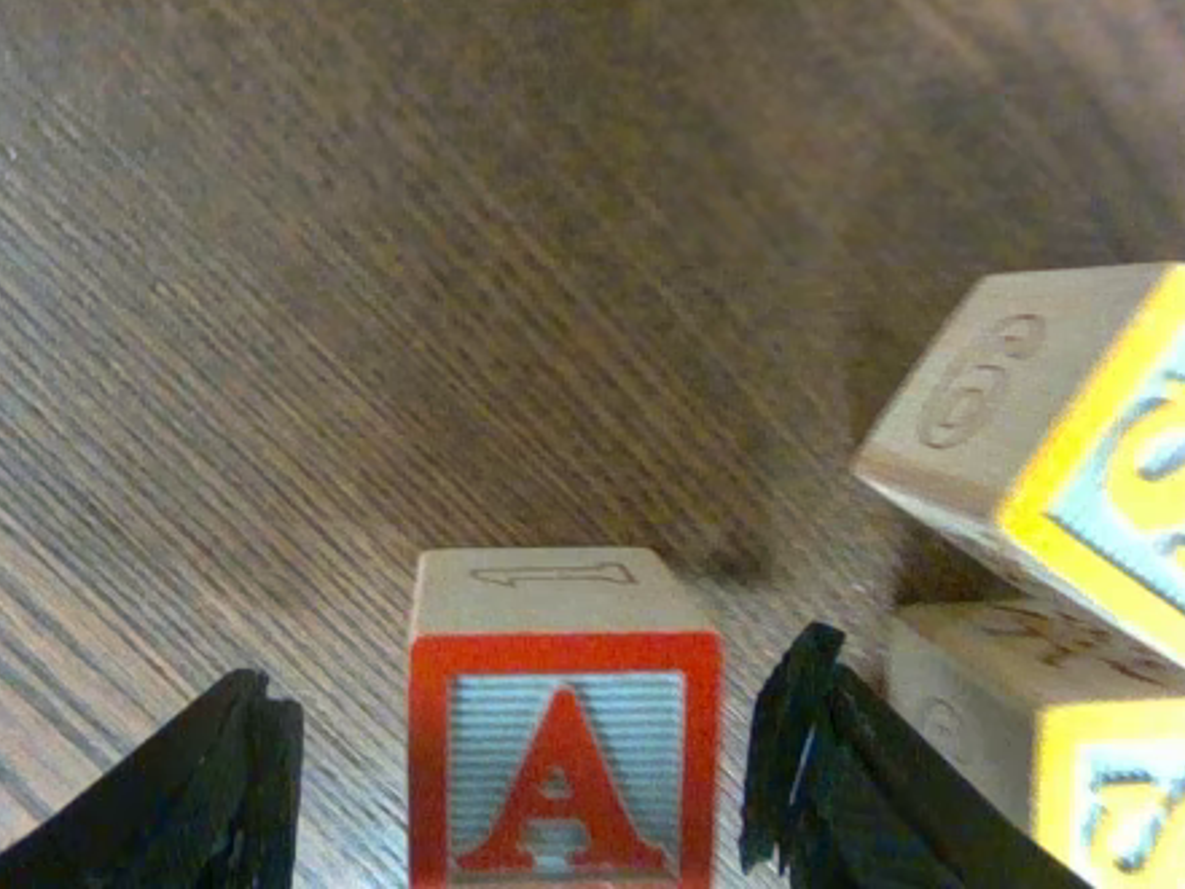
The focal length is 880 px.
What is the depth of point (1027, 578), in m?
0.100
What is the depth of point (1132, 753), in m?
0.086
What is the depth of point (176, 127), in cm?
10.8
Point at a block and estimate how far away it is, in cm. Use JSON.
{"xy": [562, 635], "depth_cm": 7.8}
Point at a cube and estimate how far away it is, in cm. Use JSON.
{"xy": [1162, 769], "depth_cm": 8.7}
